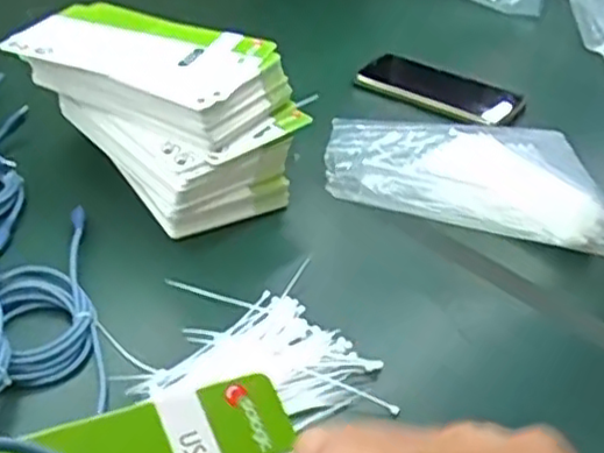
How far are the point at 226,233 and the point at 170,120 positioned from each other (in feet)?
0.356

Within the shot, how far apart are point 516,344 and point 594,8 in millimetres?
630

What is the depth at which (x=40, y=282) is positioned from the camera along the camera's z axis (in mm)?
498

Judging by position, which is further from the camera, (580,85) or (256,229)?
(580,85)

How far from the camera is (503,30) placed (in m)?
0.995

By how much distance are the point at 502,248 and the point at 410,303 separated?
98 millimetres

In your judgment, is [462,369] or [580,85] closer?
[462,369]

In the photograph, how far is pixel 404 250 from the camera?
57.3cm

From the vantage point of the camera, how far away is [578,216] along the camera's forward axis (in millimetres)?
600

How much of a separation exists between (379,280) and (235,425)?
0.985ft

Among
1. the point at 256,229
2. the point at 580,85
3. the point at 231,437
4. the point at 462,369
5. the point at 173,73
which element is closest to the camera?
the point at 231,437

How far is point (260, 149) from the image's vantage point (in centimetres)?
56.9

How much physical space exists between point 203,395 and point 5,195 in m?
0.381

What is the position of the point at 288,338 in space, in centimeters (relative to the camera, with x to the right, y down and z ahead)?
(-0.9, 6.9, 48.0)

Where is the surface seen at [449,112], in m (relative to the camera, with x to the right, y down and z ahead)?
(0.140, -0.108, 0.734)

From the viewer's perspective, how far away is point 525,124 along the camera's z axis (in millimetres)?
733

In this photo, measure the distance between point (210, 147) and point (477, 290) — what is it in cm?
21.3

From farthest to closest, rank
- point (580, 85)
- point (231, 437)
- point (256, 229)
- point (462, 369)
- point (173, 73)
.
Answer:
point (580, 85)
point (256, 229)
point (173, 73)
point (462, 369)
point (231, 437)

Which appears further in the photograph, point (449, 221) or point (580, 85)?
point (580, 85)

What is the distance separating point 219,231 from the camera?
60.9 cm

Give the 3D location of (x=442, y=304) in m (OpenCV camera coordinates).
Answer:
(0.097, 0.054, 0.531)

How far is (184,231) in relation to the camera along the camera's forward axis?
568mm

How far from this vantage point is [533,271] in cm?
55.9
